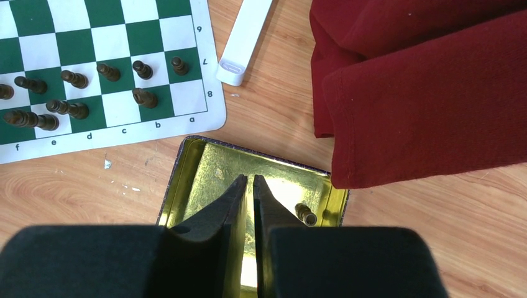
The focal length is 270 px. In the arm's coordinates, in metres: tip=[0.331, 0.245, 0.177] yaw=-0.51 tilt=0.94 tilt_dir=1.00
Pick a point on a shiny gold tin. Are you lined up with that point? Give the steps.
Shiny gold tin: at (213, 161)
Spot straight below the gripper: (244, 173)
Offset right in the image ≈ -0.034 m
Offset up in the image ≈ 0.014 m
Image right, in the arm's axes = (cos(yaw), sin(yaw)) = (cos(-0.51), sin(-0.51)) = (0.873, -0.488)
Image up, in the arm's axes = (-sin(yaw), cos(yaw)) = (0.488, 0.873)
Move = offset right × image right + offset up × image up = -0.034 × (0.873, -0.488) + 0.014 × (0.488, 0.873) = (-0.023, 0.029) m
Goal = tip + move = (0.331, 0.245) + (-0.023, 0.029) = (0.308, 0.274) m
Distance to move = √((-0.023)² + 0.029²) = 0.037 m
Lined up (within 0.02 m)? 0.037 ≥ 0.02, so no
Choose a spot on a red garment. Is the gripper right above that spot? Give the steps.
Red garment: at (419, 61)
Spot straight below the gripper: (244, 173)
Offset right in the image ≈ 0.072 m
Offset up in the image ≈ 0.055 m
Image right, in the arm's axes = (cos(yaw), sin(yaw)) = (cos(-0.51), sin(-0.51)) = (0.873, -0.488)
Image up, in the arm's axes = (-sin(yaw), cos(yaw)) = (0.488, 0.873)
Move = offset right × image right + offset up × image up = 0.072 × (0.873, -0.488) + 0.055 × (0.488, 0.873) = (0.090, 0.013) m
Goal = tip + move = (0.331, 0.245) + (0.090, 0.013) = (0.421, 0.258) m
Distance to move = √(0.090² + 0.013²) = 0.091 m
Lined up (within 0.02 m)? 0.091 ≥ 0.02, so no
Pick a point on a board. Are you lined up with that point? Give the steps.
Board: at (61, 34)
Spot straight below the gripper: (244, 173)
Offset right in the image ≈ -0.199 m
Offset up in the image ≈ 0.150 m
Image right, in the arm's axes = (cos(yaw), sin(yaw)) = (cos(-0.51), sin(-0.51)) = (0.873, -0.488)
Image up, in the arm's axes = (-sin(yaw), cos(yaw)) = (0.488, 0.873)
Move = offset right × image right + offset up × image up = -0.199 × (0.873, -0.488) + 0.150 × (0.488, 0.873) = (-0.101, 0.228) m
Goal = tip + move = (0.331, 0.245) + (-0.101, 0.228) = (0.230, 0.473) m
Distance to move = √((-0.101)² + 0.228²) = 0.249 m
Lined up (within 0.02 m)? 0.249 ≥ 0.02, so no
